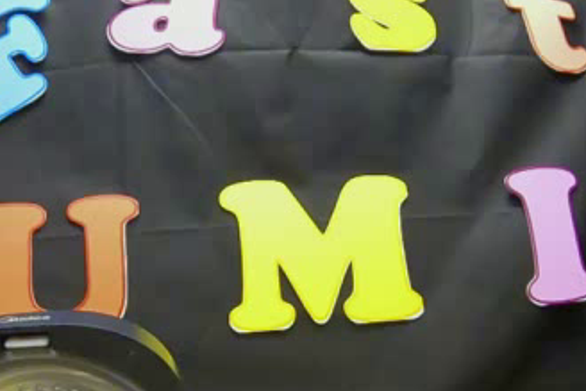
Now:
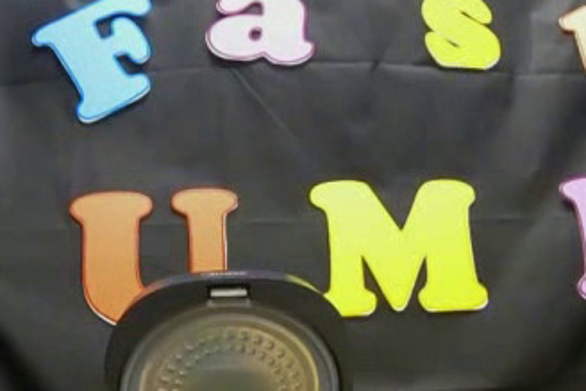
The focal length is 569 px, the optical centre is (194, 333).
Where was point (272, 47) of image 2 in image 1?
[178, 37]
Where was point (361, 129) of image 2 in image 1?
[278, 123]
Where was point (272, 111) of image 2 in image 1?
[178, 108]
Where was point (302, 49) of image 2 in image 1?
[212, 37]
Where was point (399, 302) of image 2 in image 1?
[321, 314]
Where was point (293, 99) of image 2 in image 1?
[202, 93]
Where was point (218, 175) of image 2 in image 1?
[119, 180]
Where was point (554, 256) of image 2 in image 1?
[499, 256]
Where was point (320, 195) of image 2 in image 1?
[231, 197]
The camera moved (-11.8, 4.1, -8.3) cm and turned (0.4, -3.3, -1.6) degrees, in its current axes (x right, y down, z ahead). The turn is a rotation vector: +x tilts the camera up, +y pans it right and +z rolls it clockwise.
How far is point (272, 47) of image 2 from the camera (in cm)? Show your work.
Same point in image 1: (178, 37)
Lens distortion: too large to triangulate
Depth by eye ≈ 103.6 cm
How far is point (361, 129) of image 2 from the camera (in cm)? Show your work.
Same point in image 1: (278, 123)
Lens distortion: too large to triangulate
Depth by eye ≈ 104.4 cm
